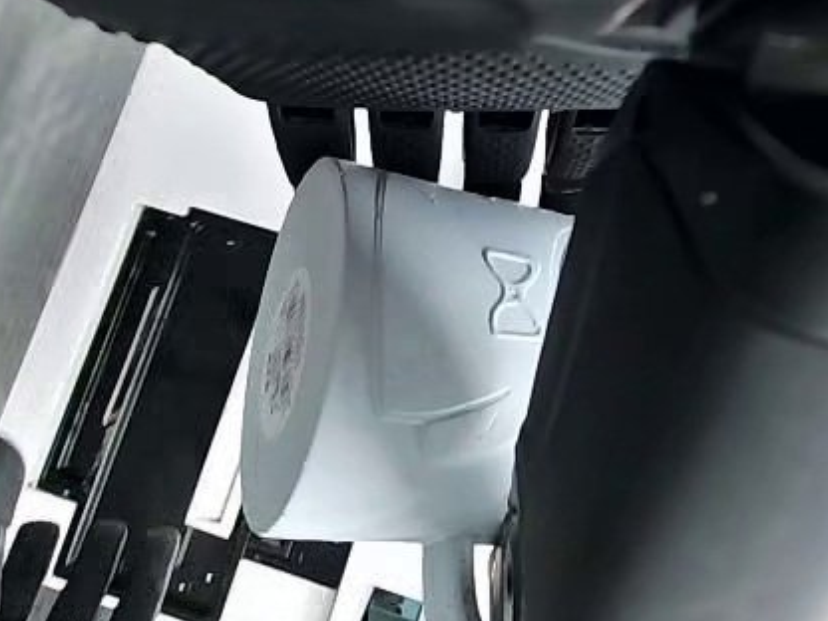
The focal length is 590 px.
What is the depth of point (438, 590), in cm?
9.5
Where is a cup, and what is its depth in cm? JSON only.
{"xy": [389, 355], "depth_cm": 8.8}
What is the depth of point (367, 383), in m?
0.087
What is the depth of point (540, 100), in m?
0.079
